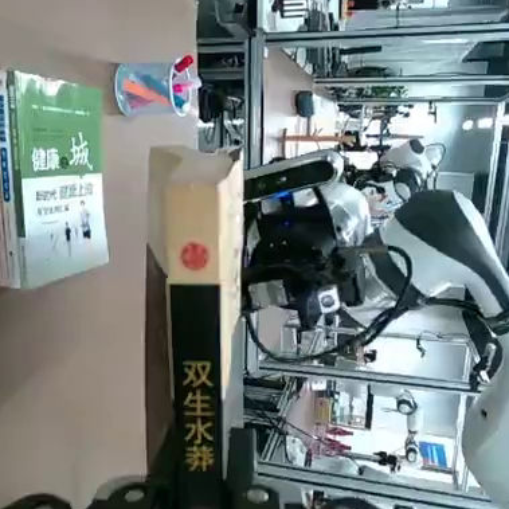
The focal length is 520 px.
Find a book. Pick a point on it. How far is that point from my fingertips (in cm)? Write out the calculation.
Where the fingertips would meet: pixel (211, 454), depth: about 15.6 cm
Book: pixel (50, 117), depth: about 60.6 cm
Forward = object depth - fingertip depth = 60.6 - 15.6 = 45.0 cm
Right of the fingertips: about -21.2 cm
Down from the fingertips: about -24.7 cm
Total distance = sqrt(forward^2 + right^2 + down^2) = sqrt(45.0^2 + (-21.2)^2 + (-24.7)^2) = 55.5 cm
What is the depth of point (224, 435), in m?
0.12
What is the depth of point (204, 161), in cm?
11.0
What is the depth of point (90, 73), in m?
0.76
